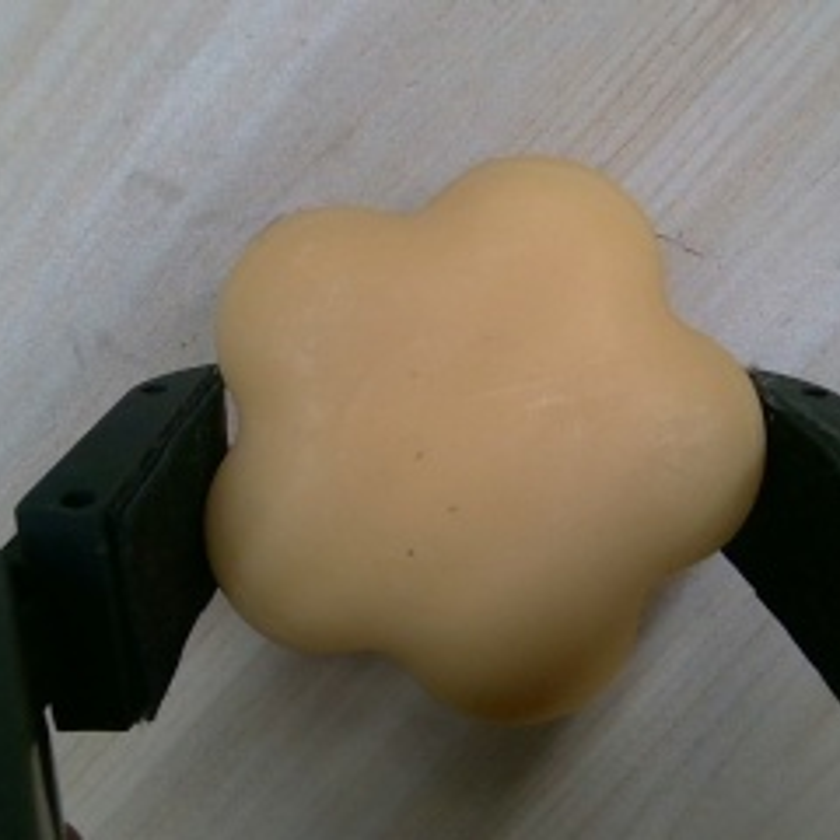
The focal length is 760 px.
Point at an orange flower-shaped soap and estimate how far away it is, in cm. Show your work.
Pixel: (491, 463)
Edges: (473, 711), (502, 162)
Size in the image = √((502 − 473)² + (711 − 162)²) = 550 px
Real size ≈ 5.9 cm
Distance = focal length × real size ÷ size in the image = 760 × 5.9 ÷ 550 = 8.2 cm
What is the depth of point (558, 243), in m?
0.08
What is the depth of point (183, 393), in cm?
8.7
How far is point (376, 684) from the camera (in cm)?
11.5
